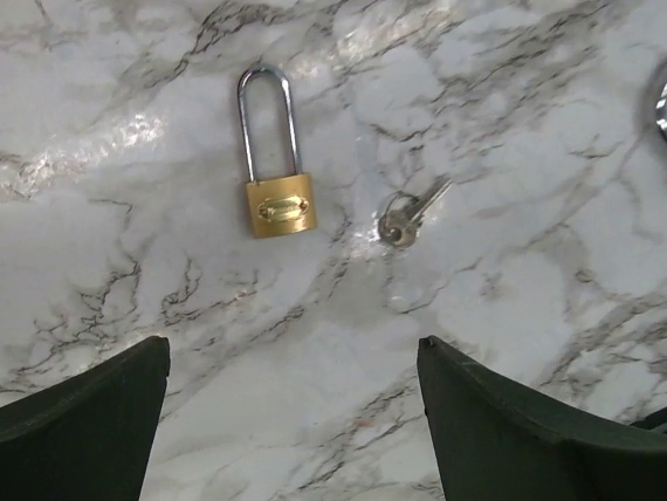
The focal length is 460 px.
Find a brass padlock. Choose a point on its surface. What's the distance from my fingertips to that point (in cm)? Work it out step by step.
Where the fingertips would meet: at (292, 344), depth: about 14.9 cm
Brass padlock: at (281, 201), depth: about 20.7 cm
Ahead = object depth - fingertip depth = 20.7 - 14.9 = 5.8 cm
Right of the fingertips: about -0.7 cm
Down from the fingertips: about -5.7 cm
Straight-line distance = sqrt(ahead^2 + right^2 + down^2) = sqrt(5.8^2 + (-0.7)^2 + (-5.7)^2) = 8.2 cm
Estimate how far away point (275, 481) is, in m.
0.264
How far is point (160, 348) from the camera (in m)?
0.140
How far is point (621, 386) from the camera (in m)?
0.301
